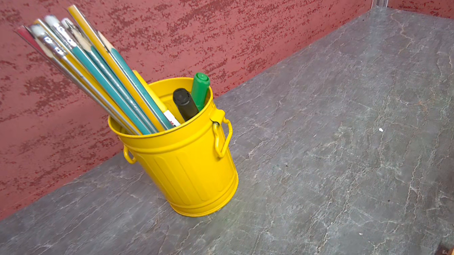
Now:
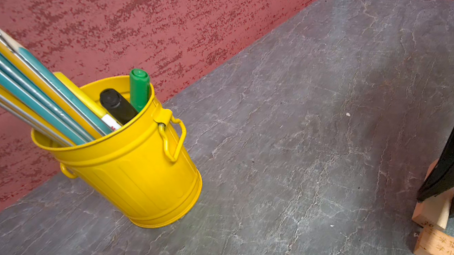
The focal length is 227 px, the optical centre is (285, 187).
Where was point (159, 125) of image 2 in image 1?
[214, 123]
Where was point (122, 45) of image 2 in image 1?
[178, 49]
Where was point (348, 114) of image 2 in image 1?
[381, 129]
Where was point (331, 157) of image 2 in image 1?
[362, 169]
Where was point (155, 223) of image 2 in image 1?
[195, 212]
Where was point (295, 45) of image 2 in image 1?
[331, 60]
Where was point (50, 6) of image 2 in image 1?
[125, 13]
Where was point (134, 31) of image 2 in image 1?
[189, 38]
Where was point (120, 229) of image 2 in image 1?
[162, 214]
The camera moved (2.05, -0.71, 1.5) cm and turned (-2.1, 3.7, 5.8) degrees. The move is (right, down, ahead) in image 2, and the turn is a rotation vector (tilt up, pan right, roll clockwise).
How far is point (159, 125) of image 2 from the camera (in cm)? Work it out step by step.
In image 1: (214, 123)
Lens distortion: small
With the camera's turn undone = (214, 123) rotated by (2.1, -3.7, -5.8) degrees = (190, 121)
Shift in x = 190 − 159 = 31 px
Pixels from centre = 190 − 285 = -95 px
Depth = (focal length × move right − pixels from centre × move ahead) / shift = (227 × 2.05 − (-95) × 1.5) / 31 = (465.35 − (-142.5)) / 31 = 607.85 / 31 = 19.6 cm
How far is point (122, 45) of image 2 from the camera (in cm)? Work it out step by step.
In image 1: (178, 49)
Lens distortion: small, but non-square pixels can throw off triangulation
Depth ≈ 32.5 cm
